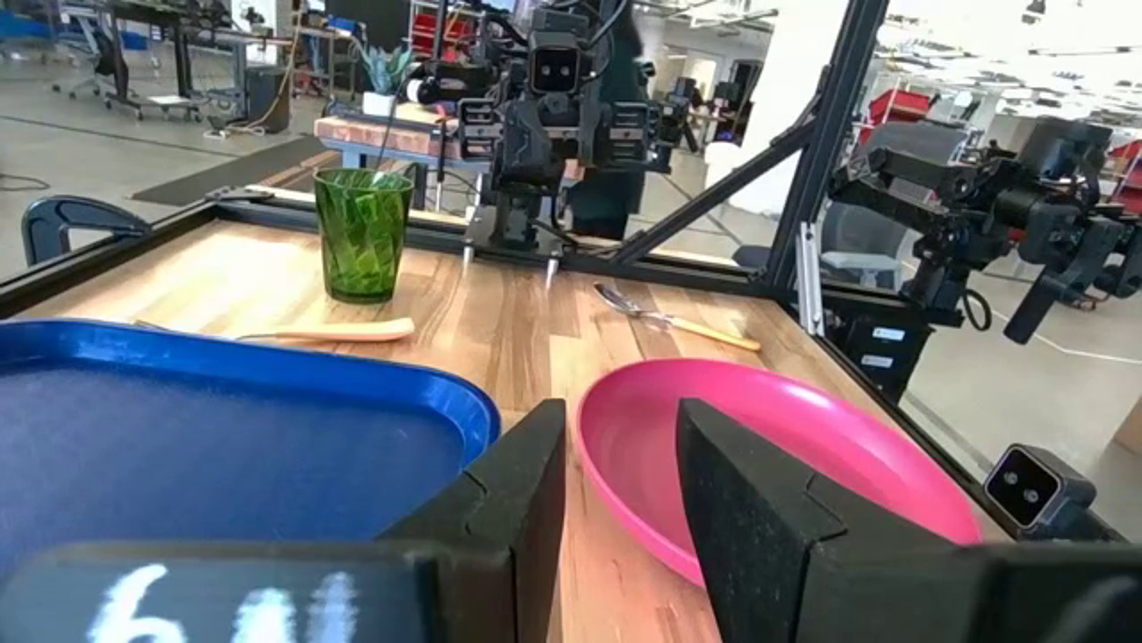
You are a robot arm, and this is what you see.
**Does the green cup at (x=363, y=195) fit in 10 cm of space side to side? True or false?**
true

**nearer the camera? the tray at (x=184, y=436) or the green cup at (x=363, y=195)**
the tray

